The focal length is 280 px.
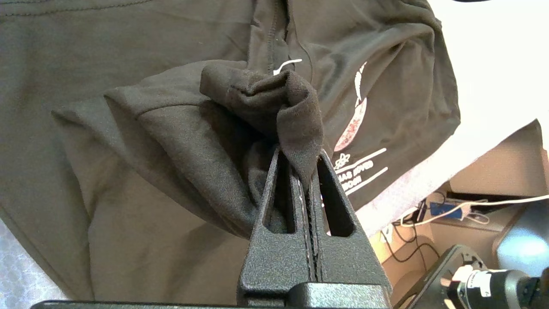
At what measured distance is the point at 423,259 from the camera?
1.254m

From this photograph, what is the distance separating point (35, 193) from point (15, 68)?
0.072 meters

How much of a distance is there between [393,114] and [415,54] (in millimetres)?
79

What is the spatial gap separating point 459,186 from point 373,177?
117.4cm

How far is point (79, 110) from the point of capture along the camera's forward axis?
16.4 cm

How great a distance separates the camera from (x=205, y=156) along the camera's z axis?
0.133 m

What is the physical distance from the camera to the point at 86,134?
17.3cm

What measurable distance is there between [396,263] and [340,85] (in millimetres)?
1172

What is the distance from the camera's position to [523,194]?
100.0cm

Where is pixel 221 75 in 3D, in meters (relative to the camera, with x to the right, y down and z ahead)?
(-0.025, -0.040, 0.135)

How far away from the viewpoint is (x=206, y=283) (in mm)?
218

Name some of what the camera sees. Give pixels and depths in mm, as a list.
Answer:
- garment (262, 94): 121 mm

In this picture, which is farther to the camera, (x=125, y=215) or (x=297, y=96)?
(x=125, y=215)

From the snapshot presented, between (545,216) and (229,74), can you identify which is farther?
(545,216)

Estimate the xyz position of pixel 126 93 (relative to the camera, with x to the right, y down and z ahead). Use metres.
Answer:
(-0.079, -0.034, 0.149)

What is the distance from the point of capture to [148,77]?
19.1 centimetres

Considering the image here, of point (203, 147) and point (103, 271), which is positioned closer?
point (203, 147)

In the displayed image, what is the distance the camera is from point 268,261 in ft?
0.245
